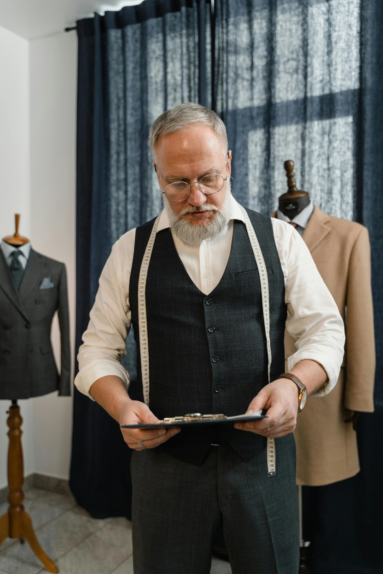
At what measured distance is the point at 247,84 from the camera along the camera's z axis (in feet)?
7.51

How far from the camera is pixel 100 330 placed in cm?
130

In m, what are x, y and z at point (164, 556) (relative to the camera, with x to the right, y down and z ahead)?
(-0.07, 0.68, 1.15)

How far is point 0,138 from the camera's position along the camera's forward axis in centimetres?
283

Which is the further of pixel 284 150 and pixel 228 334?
pixel 284 150

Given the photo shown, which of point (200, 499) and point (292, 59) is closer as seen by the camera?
point (200, 499)

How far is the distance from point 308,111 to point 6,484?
9.15 feet

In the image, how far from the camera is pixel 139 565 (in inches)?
47.3

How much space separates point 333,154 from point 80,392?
6.37 feet

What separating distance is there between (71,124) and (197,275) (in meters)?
2.08

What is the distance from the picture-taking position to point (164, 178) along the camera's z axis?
123cm

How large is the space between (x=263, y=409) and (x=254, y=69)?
185 centimetres

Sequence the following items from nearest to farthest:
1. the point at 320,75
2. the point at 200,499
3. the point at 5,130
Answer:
the point at 200,499 < the point at 320,75 < the point at 5,130

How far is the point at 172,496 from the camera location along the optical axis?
1.17m

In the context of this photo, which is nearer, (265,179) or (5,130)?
(265,179)

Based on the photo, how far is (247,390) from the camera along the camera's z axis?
1.18 metres

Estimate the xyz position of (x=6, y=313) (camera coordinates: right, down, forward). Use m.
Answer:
(-0.91, 0.13, 2.22)

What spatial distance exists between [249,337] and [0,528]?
72.9 inches

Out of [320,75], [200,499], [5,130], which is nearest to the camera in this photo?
[200,499]

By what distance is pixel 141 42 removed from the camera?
2.54 m

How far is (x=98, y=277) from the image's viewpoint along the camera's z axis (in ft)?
8.76

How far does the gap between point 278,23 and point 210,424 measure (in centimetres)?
198

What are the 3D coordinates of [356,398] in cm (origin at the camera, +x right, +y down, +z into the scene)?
(64, 43, 176)
